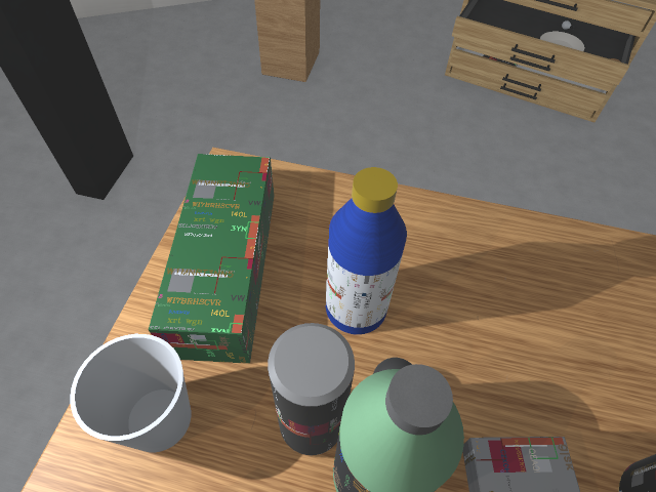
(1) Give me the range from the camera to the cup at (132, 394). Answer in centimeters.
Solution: 39.6 centimeters
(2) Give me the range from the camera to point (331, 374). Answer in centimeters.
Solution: 28.8 centimeters
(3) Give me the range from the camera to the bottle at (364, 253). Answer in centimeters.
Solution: 34.8 centimeters
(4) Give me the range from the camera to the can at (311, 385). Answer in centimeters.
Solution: 28.4 centimeters
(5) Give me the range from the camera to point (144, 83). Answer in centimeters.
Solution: 191.6 centimeters
